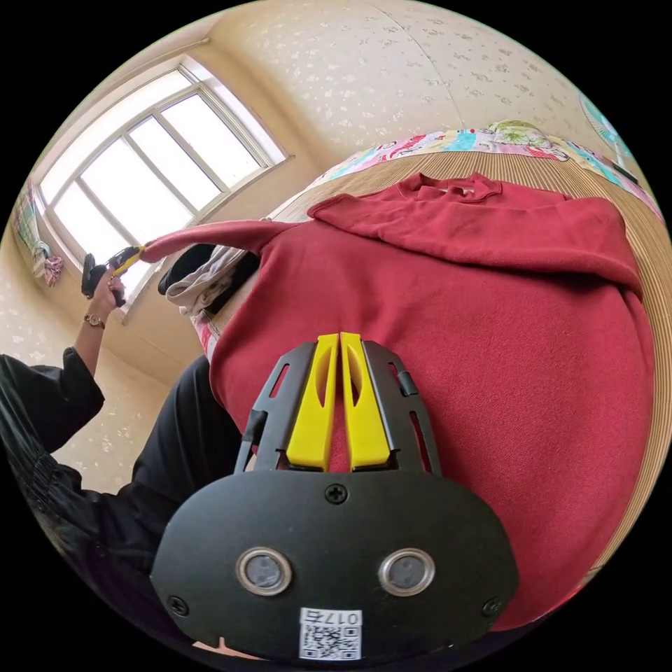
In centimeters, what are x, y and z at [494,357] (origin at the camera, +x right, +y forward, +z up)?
(10.9, 10.6, -0.9)

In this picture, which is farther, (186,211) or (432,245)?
(186,211)

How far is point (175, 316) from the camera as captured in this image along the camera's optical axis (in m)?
1.40

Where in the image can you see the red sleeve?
(209, 237)

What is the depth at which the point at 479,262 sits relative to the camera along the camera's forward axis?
14.9 centimetres

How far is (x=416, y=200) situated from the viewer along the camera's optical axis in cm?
26.6

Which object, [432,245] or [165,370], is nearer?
[432,245]

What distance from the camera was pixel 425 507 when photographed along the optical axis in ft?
0.13

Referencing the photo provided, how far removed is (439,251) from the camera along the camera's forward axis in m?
0.18

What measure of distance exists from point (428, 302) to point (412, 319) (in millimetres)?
23

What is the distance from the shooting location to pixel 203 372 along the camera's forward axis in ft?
1.25

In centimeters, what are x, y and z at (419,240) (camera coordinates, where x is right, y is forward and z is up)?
(9.9, 19.6, 11.9)

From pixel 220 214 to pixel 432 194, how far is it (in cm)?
176.3

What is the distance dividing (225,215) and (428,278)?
1866 millimetres

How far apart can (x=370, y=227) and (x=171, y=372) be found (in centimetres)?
229.1

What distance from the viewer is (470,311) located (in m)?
0.13

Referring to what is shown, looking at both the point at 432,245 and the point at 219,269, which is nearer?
the point at 432,245

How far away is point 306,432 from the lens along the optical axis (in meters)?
0.07
